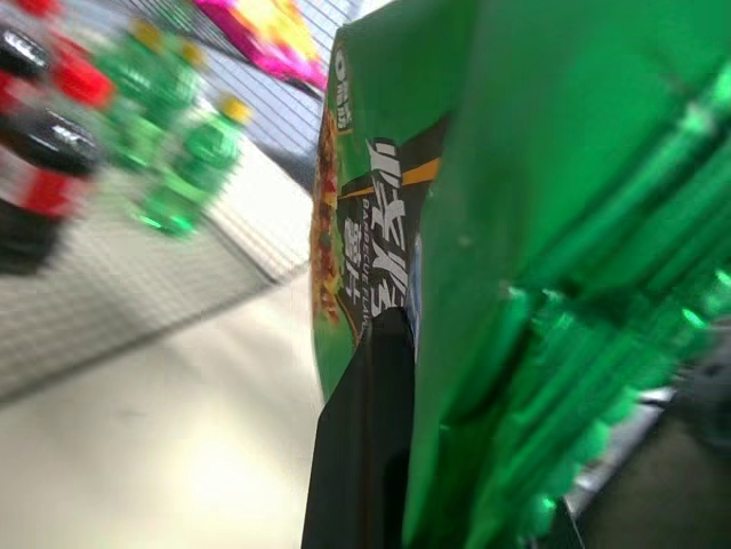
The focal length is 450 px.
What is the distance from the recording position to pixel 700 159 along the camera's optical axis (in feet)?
0.153

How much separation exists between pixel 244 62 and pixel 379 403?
1.103 ft

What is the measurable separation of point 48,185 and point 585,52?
30.6 centimetres

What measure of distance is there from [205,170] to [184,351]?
17.0cm

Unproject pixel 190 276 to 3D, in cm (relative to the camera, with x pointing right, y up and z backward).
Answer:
(-17.0, 0.1, -43.6)

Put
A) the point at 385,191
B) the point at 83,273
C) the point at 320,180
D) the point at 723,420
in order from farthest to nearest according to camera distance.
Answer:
the point at 83,273, the point at 723,420, the point at 320,180, the point at 385,191

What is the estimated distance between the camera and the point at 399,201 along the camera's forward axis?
0.337ft

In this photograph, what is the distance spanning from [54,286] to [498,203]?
1.171 feet

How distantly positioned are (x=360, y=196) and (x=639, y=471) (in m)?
0.260

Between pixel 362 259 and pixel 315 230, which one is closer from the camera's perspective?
pixel 362 259

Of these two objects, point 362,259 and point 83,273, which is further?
point 83,273

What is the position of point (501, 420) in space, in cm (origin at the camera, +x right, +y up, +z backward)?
(1.8, -1.9, -5.8)

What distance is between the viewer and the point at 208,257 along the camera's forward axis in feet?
1.569

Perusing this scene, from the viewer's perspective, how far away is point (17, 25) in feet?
0.983

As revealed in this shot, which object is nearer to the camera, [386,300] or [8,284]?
[386,300]

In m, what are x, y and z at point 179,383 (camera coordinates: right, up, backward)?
(-0.139, -0.080, -0.335)

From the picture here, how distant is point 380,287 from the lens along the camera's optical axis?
11.6 cm

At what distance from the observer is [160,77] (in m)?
0.444

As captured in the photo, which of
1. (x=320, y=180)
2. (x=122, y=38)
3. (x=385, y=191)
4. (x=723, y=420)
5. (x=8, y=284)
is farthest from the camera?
(x=122, y=38)

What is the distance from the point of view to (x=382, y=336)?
0.257 feet

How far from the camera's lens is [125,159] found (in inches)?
18.78

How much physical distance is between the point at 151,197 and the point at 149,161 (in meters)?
0.093

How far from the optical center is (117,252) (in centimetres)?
39.2
